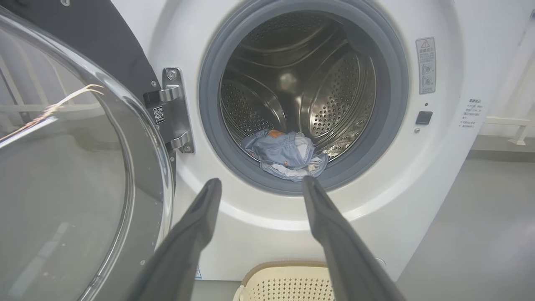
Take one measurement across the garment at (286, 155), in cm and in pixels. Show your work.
Real size ~ 18.5 cm
Endpoints: (247, 152), (327, 159)
Size in the image = sqrt((327 - 247)**2 + (159 - 152)**2) = 80 px
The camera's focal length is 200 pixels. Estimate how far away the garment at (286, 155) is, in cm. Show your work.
Depth = focal length * real size / size in the image = 200 * 18.5 / 80 = 46.2 cm
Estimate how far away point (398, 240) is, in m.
0.454
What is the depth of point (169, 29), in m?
0.280
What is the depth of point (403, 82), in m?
0.310
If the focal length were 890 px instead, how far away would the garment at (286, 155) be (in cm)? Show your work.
Depth = focal length * real size / size in the image = 890 * 18.5 / 80 = 205.8 cm
